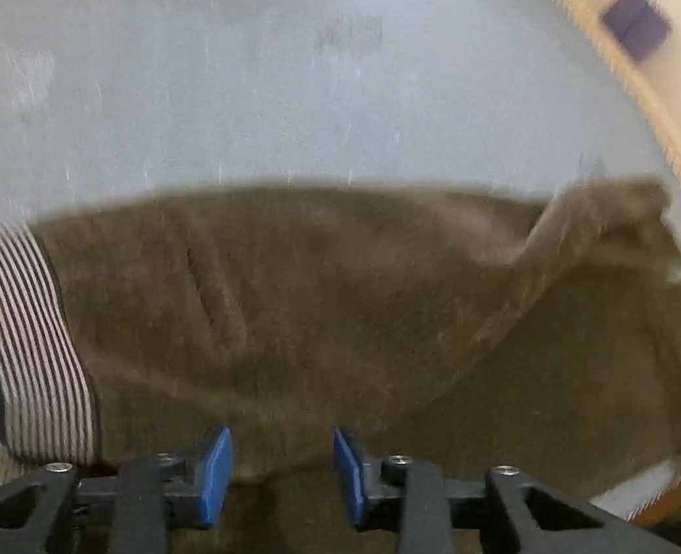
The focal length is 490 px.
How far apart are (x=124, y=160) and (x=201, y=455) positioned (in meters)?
0.241

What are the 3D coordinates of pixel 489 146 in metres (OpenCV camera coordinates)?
(0.162, -0.141, 0.503)

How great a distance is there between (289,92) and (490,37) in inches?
18.71

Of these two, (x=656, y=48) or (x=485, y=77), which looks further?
(x=656, y=48)

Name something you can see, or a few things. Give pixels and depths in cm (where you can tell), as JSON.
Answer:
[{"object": "striped inner waistband", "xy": [35, 340]}, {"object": "grey mattress", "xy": [102, 76], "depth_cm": 31.2}]

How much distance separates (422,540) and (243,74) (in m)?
0.384

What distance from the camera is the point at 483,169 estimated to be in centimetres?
47.3

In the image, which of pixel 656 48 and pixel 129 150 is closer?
pixel 129 150

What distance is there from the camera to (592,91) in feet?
2.768

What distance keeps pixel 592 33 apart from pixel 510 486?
1.380 meters

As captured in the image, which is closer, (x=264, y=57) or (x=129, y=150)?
(x=129, y=150)

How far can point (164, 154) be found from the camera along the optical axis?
303mm

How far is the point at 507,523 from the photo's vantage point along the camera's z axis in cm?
7.4

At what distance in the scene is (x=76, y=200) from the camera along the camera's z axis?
0.848 ft

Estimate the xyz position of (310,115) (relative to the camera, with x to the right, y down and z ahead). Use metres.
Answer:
(-0.023, -0.133, 0.389)

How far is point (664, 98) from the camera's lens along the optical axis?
47.95 inches

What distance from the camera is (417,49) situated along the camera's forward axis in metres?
0.545

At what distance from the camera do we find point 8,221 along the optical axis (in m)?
0.231
